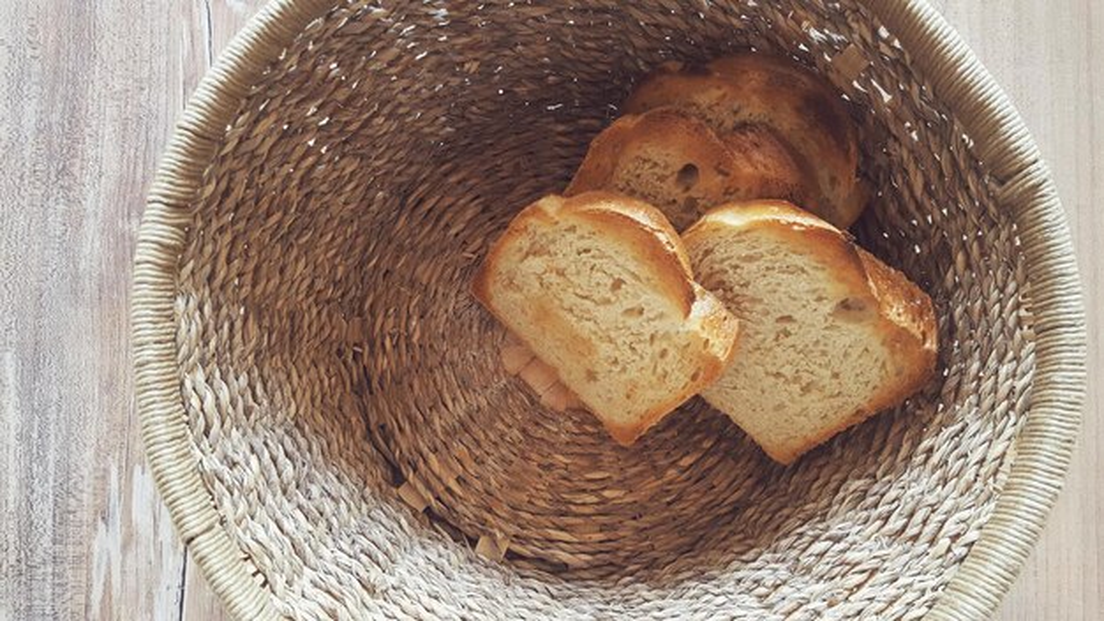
the bread slice located at (607, 306) camera depth ... 69 centimetres
point (930, 445) depth ... 67 centimetres
distance between point (651, 336) and the bread slice located at (607, 306) ... 2 centimetres
point (651, 336) z-depth ... 68 centimetres
point (344, 514) camera depth ... 69 centimetres
